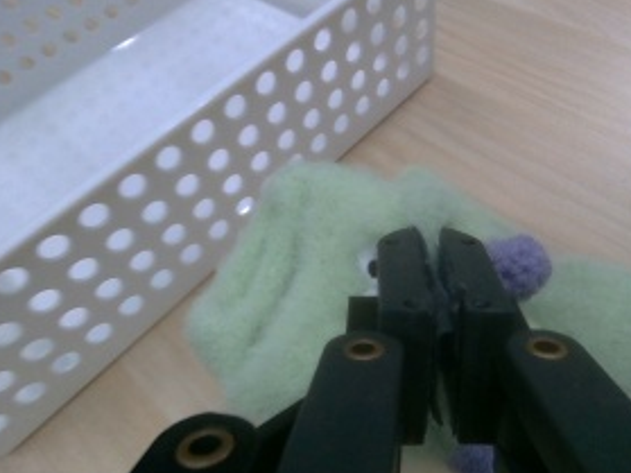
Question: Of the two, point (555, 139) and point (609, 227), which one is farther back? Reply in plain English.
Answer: Comparing point (555, 139) with point (609, 227), the object at greater depth is point (555, 139).

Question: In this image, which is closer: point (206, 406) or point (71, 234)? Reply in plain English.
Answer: In this photo, of point (206, 406) and point (71, 234), the one closer to the camera is point (71, 234).

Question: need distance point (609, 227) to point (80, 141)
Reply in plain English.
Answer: In the real scene, point (609, 227) and point (80, 141) are separated by 28.6 cm, point to point.

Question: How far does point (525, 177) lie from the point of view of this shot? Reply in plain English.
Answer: Point (525, 177) has a depth from the camera of 22.2 cm.

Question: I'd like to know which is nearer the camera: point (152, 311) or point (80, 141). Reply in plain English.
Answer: Of point (152, 311) and point (80, 141), the shallower in depth is point (152, 311).

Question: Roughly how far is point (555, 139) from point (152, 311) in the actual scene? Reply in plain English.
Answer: The Euclidean distance from point (555, 139) to point (152, 311) measures 20.3 cm.

